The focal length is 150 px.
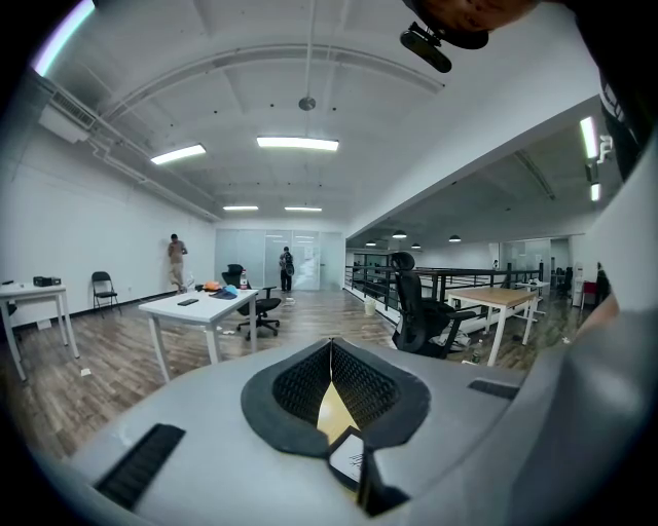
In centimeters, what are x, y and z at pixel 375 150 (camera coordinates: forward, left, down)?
(302.1, -101.5, -256.8)

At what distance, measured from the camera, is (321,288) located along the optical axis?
5.889 meters

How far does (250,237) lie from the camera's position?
18.185ft

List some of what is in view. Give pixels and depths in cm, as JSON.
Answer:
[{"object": "chair", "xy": [417, 307], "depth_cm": 102.4}]

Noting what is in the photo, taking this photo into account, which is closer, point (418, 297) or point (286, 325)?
point (418, 297)

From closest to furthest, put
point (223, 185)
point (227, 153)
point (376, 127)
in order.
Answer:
point (376, 127) → point (227, 153) → point (223, 185)

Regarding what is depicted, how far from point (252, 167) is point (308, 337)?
4.473m

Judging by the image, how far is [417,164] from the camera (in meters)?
1.982

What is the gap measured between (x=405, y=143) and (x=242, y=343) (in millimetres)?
4059

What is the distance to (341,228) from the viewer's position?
19.595 feet

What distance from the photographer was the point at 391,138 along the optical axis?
8.417 ft

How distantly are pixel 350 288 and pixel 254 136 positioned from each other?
546.1 centimetres

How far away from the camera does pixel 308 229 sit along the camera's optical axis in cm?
583.1

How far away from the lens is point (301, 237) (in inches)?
228.34

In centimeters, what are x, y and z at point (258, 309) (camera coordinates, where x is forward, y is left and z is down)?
(202.5, 101.9, 65.9)

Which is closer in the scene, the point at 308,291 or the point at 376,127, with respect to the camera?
the point at 376,127

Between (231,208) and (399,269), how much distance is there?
18.266 feet

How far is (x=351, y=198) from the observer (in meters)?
5.454
